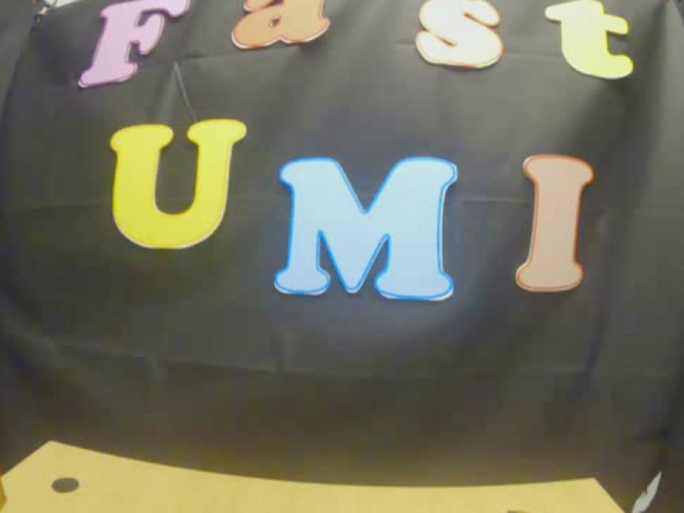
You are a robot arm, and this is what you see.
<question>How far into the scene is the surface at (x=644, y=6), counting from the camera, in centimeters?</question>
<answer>About 59.9 cm</answer>
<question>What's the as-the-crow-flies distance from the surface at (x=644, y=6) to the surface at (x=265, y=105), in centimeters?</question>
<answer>About 73.2 cm</answer>
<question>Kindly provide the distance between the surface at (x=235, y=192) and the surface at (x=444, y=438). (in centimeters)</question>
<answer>About 54.4 cm</answer>
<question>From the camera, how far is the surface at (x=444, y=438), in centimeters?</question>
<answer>About 65.4 cm</answer>
